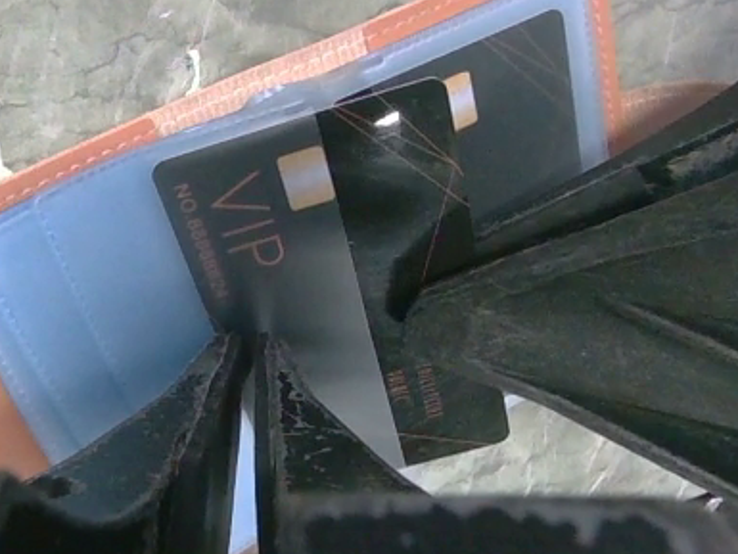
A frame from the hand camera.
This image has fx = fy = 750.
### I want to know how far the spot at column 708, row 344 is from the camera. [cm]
roughly 12.8 centimetres

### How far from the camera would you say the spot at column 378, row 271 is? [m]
roughly 0.152 metres

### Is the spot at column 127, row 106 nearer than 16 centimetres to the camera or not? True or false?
true

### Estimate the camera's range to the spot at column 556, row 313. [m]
roughly 0.134 metres

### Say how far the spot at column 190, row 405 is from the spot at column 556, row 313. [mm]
roughly 65 millimetres

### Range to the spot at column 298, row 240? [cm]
roughly 14.4 centimetres

